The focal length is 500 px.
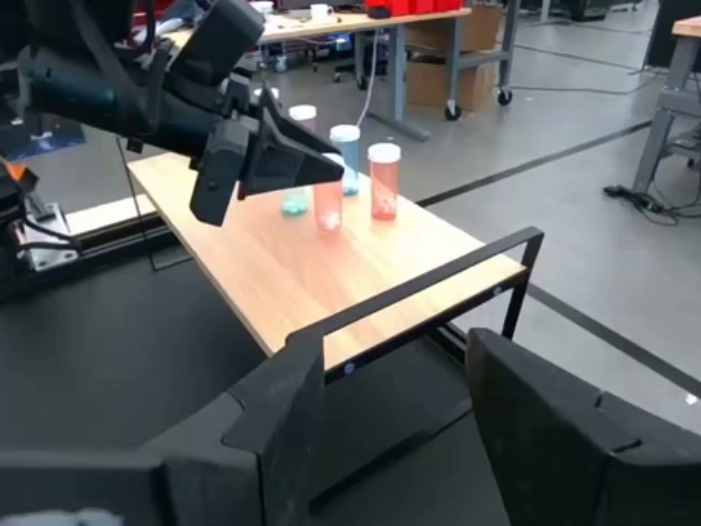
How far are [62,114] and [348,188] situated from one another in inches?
9.74

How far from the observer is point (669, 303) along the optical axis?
184.9 centimetres

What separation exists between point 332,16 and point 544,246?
69.82 inches

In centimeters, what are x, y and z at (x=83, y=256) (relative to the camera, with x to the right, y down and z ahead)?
(-34.3, -0.9, 63.4)

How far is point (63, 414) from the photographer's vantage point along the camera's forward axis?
450 mm

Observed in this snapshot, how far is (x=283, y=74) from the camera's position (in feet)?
15.483

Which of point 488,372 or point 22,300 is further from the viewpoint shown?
point 22,300

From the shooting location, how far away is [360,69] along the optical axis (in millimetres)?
4058

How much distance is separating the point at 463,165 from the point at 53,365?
2.727 meters

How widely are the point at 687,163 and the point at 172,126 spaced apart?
3.228 meters

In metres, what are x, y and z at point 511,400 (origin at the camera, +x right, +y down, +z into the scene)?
(0.027, 0.023, 0.083)

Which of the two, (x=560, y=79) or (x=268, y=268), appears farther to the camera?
(x=560, y=79)

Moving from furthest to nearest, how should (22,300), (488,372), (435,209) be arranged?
(435,209)
(22,300)
(488,372)

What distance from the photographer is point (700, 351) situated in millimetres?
1642

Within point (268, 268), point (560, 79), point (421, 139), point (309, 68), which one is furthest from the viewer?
point (309, 68)

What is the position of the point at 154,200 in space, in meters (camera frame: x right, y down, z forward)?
(-0.192, -0.061, 0.483)

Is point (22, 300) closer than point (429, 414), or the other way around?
point (429, 414)

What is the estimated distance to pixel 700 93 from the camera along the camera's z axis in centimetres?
226.4

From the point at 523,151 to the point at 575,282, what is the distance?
1373mm

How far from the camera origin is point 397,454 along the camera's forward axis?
0.411 metres

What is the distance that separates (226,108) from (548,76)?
4.837 meters

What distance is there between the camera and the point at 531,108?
3806 mm

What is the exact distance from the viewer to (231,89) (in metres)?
0.332
